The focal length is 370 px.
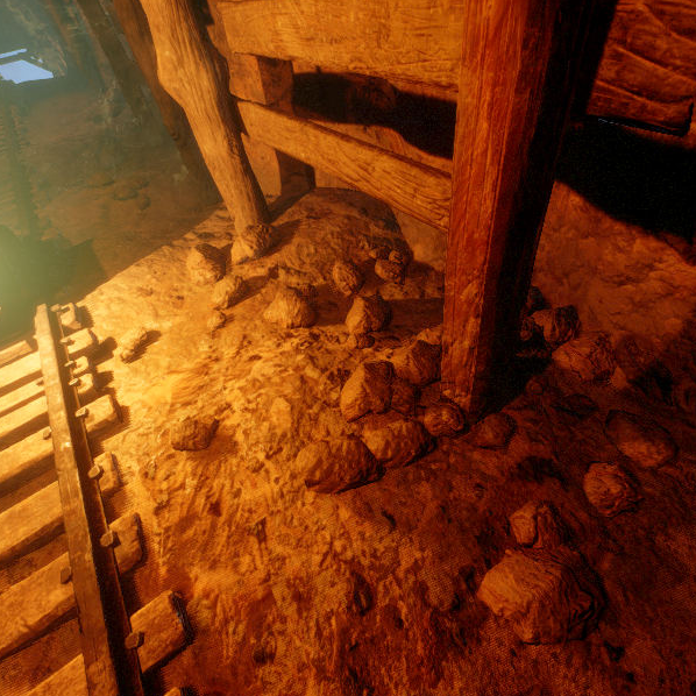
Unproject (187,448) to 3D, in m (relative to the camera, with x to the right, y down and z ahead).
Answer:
(-0.80, 0.51, 1.89)

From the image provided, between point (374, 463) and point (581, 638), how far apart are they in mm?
913

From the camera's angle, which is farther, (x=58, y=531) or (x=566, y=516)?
(x=58, y=531)

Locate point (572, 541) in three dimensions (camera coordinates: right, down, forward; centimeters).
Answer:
(87, 75, 142)

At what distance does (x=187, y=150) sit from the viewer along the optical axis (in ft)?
12.3

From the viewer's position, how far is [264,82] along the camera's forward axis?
3.29 meters

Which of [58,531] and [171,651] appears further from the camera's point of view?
[58,531]

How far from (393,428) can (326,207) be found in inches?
92.3

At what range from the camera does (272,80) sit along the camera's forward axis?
3.22 metres

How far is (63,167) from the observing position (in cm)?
559

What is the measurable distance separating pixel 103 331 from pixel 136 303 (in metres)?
0.32

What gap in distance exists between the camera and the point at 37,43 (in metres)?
16.6

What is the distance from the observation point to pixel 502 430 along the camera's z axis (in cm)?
166

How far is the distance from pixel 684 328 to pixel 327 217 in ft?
8.41

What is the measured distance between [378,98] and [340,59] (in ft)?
3.85

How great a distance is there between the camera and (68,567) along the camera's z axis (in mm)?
1571

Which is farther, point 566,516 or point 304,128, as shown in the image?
point 304,128

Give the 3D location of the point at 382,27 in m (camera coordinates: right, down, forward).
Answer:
(0.13, -1.16, 1.35)

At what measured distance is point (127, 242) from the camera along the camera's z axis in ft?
12.1

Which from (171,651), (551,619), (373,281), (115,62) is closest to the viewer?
(551,619)

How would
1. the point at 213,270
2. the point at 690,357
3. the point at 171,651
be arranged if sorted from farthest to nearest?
the point at 213,270 → the point at 690,357 → the point at 171,651

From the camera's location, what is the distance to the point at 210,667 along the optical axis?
1.38 meters

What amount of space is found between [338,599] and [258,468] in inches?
25.4
